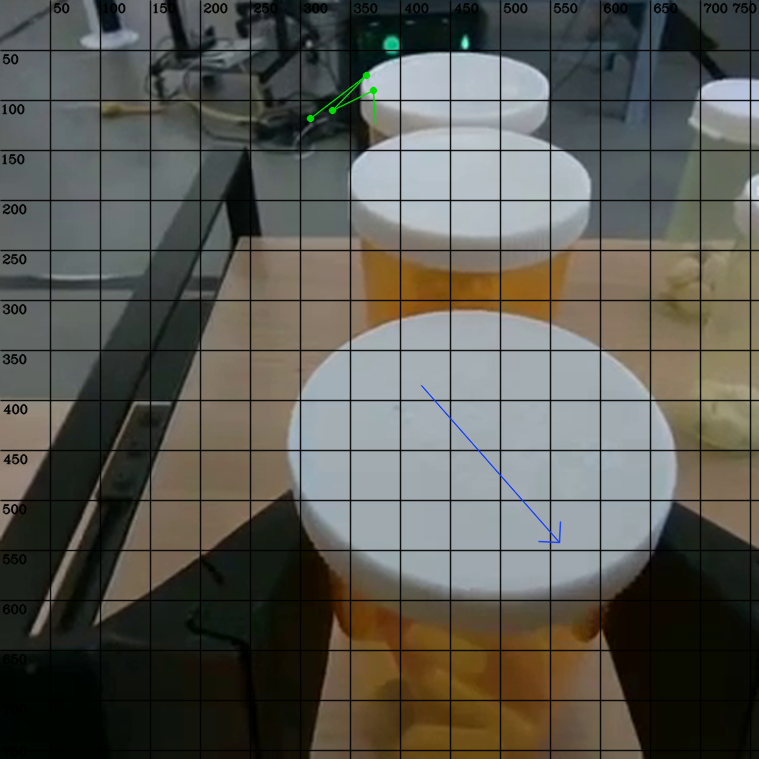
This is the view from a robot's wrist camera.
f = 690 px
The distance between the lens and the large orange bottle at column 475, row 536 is 7 cm.
